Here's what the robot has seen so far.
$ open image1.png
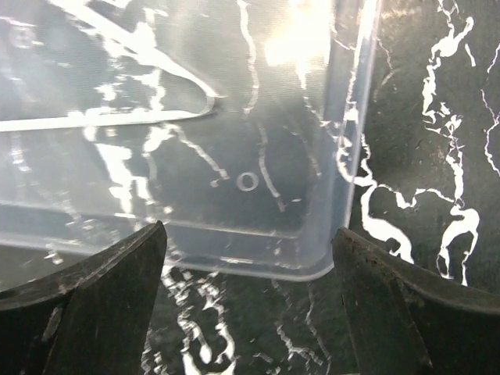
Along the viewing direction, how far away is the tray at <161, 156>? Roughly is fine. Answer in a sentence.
From the viewpoint of this photo, the tray at <161, 156> is 201 millimeters away.
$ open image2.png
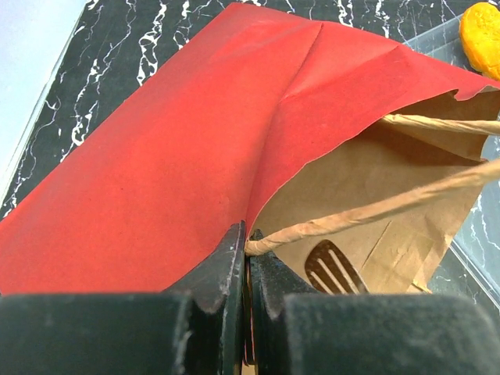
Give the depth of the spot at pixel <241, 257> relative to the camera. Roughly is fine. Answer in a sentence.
Seen from the camera, the spot at pixel <241, 257> lies at a depth of 109 millimeters.
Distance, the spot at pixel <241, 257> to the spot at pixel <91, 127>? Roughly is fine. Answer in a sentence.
The 3D distance between the spot at pixel <241, 257> and the spot at pixel <91, 127> comes to 375 millimeters.
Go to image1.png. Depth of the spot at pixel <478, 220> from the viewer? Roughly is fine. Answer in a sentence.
The spot at pixel <478, 220> is at a depth of 191 millimeters.
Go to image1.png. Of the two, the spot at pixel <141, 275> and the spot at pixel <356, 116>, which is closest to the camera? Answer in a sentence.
The nearer to the camera, of the spot at pixel <141, 275> and the spot at pixel <356, 116>, is the spot at pixel <141, 275>.
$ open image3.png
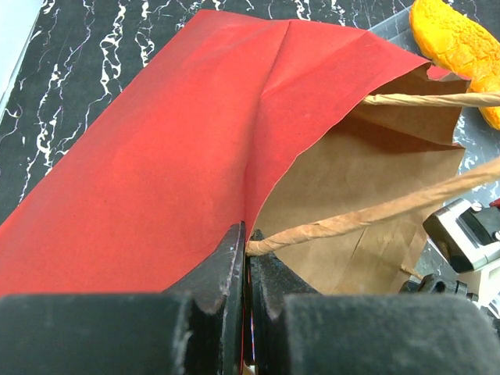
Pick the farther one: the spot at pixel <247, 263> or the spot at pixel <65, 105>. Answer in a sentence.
Comparing how far the spot at pixel <247, 263> and the spot at pixel <65, 105> are from the camera, the farther is the spot at pixel <65, 105>.
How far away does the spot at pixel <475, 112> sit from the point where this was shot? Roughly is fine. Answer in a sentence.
In camera coordinates, the spot at pixel <475, 112> has a depth of 419 millimeters.
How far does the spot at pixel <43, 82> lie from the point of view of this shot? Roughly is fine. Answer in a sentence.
The spot at pixel <43, 82> is at a depth of 436 millimeters.
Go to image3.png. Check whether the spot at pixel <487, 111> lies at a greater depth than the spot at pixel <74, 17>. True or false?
False.
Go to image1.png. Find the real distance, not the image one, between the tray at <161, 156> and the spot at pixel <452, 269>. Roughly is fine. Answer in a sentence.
The distance of the tray at <161, 156> from the spot at pixel <452, 269> is about 188 millimeters.
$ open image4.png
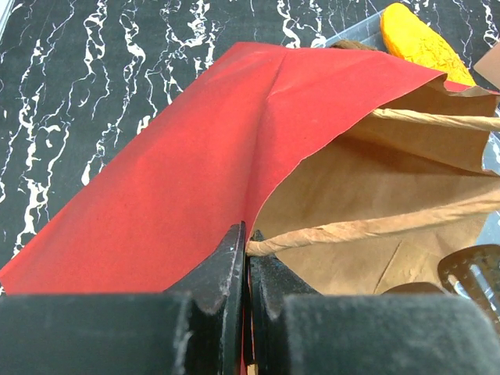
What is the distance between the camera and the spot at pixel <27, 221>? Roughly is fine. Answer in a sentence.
The estimated depth of the spot at pixel <27, 221> from the camera is 371 millimeters.
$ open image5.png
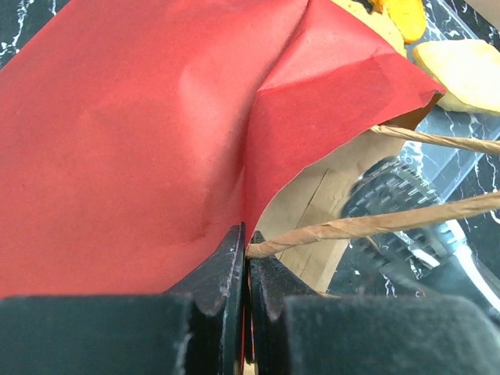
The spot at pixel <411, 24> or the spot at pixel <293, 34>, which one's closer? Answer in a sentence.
Between the spot at pixel <411, 24> and the spot at pixel <293, 34>, the nearer to the camera turns out to be the spot at pixel <293, 34>.
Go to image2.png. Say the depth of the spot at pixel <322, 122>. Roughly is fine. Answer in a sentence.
The estimated depth of the spot at pixel <322, 122> from the camera is 136 millimeters.
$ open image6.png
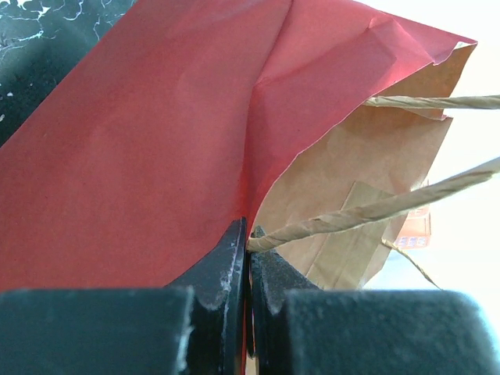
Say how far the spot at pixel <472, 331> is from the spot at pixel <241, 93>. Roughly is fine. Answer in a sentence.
distance from the spot at pixel <472, 331> to the spot at pixel <241, 93> is roughly 157 millimeters
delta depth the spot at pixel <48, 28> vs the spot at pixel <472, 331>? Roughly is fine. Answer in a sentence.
Behind the spot at pixel <472, 331>, at a greater camera distance, sits the spot at pixel <48, 28>, by 305 millimeters.
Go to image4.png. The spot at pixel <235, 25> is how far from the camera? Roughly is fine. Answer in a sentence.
Judging by eye, the spot at pixel <235, 25> is 489 millimeters from the camera.
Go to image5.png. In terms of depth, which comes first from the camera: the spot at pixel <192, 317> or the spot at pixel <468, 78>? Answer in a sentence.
Between the spot at pixel <468, 78> and the spot at pixel <192, 317>, the nearer to the camera turns out to be the spot at pixel <192, 317>.
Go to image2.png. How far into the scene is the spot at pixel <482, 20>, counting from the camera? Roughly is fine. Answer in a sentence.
The spot at pixel <482, 20> lies at roughly 404 millimeters from the camera.
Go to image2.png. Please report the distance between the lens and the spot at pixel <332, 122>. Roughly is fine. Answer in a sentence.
Relative to the camera, the spot at pixel <332, 122> sits at a depth of 134 millimeters.
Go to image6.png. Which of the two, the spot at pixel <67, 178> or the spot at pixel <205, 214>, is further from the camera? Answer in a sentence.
Of the spot at pixel <67, 178> and the spot at pixel <205, 214>, the one farther from the camera is the spot at pixel <67, 178>.
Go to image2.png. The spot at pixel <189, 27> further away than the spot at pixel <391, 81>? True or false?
True.
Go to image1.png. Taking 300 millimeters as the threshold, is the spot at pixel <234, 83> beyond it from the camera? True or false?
False.
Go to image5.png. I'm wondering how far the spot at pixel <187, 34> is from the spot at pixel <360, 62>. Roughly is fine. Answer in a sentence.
Between the spot at pixel <360, 62> and the spot at pixel <187, 34>, the distance is 85 millimeters.
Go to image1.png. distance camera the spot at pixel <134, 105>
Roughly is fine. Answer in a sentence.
From the lens, the spot at pixel <134, 105> is about 195 millimeters away.
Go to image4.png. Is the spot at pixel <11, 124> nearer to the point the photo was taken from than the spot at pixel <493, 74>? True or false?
True.
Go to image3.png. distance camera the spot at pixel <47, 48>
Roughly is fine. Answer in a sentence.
The distance from the camera to the spot at pixel <47, 48> is 457 millimeters.
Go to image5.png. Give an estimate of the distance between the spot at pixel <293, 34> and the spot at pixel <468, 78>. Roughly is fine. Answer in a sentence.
The straight-line distance between the spot at pixel <293, 34> and the spot at pixel <468, 78> is 315 millimeters.
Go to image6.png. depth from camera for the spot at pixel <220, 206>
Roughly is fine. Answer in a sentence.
The spot at pixel <220, 206> appears at a camera distance of 158 millimeters.
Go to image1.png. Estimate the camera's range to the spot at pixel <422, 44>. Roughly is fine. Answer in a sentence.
The picture puts the spot at pixel <422, 44> at a depth of 170 millimeters.
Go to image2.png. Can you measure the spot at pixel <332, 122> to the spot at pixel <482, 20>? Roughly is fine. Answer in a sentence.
A string stretched from the spot at pixel <332, 122> to the spot at pixel <482, 20> would measure 407 millimeters.
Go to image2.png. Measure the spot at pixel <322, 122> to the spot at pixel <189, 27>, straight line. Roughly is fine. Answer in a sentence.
In the real scene, the spot at pixel <322, 122> and the spot at pixel <189, 27> are separated by 404 millimeters, point to point.
